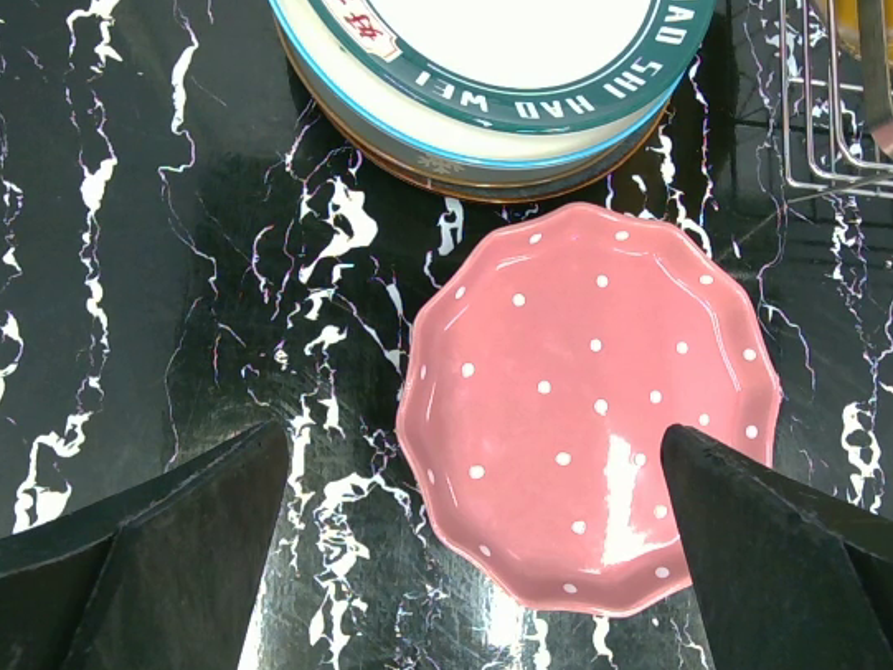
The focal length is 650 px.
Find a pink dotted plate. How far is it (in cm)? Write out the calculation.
Position in the image: (586, 332)
Endpoints: (469, 559), (703, 256)
Size in the image = √((703 - 469)² + (559 - 256)²) = 383 px
True size ≈ 19.0 cm
Depth = focal length × true size / size in the image = 650 × 19.0 / 383 = 32.2 cm
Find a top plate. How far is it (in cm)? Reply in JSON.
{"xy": [512, 43], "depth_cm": 27.9}
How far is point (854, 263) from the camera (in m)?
0.388
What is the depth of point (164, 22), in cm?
33.1
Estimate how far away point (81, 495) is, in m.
0.302
